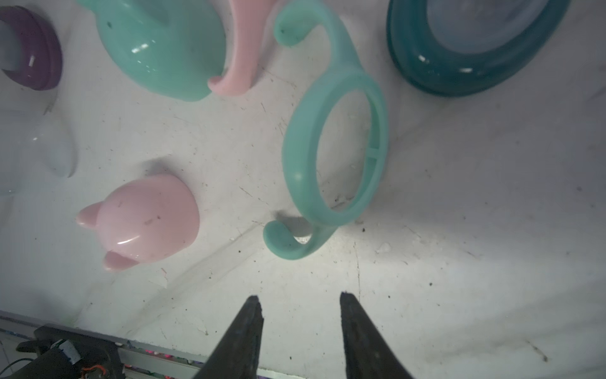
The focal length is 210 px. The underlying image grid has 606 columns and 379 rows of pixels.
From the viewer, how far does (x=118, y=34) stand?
116 millimetres

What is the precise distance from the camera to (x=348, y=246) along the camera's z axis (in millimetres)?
147

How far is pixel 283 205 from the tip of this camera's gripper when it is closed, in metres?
0.07

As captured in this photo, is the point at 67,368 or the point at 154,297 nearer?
the point at 154,297

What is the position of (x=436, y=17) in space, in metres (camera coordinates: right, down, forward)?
(0.058, -0.066, 0.090)

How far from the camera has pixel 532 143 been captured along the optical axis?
0.10m

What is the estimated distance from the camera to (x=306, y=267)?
0.16 m

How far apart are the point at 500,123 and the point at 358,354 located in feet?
0.40

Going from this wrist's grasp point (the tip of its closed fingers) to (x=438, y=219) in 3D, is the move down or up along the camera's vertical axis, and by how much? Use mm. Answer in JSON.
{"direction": "up", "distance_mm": 32}

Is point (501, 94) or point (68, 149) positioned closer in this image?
point (501, 94)

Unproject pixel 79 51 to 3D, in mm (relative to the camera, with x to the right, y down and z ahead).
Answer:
(-207, -117, 199)

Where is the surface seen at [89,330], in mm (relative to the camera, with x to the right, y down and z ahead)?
(-294, 190, 297)

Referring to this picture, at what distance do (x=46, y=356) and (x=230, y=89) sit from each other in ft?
1.46

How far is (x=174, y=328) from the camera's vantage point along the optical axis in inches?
8.99

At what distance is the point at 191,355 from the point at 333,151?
9.92 inches

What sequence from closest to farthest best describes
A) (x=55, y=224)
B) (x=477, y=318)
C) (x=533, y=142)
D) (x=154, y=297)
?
(x=533, y=142) → (x=477, y=318) → (x=154, y=297) → (x=55, y=224)

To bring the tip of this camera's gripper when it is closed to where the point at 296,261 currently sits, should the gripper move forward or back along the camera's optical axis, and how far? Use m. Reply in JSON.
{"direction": "forward", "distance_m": 0.067}

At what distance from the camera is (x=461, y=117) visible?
0.369 feet

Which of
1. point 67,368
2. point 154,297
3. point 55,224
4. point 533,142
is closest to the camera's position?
point 533,142

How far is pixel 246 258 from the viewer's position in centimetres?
17.7

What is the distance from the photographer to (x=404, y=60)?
0.10m

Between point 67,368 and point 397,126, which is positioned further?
point 67,368

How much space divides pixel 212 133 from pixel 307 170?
4.50 inches

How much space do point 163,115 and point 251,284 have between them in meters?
0.15

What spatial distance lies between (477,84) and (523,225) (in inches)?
2.93

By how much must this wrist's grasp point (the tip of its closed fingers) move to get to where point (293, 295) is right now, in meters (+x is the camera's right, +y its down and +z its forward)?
(-0.005, 0.031, 0.074)

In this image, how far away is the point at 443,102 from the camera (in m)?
0.11
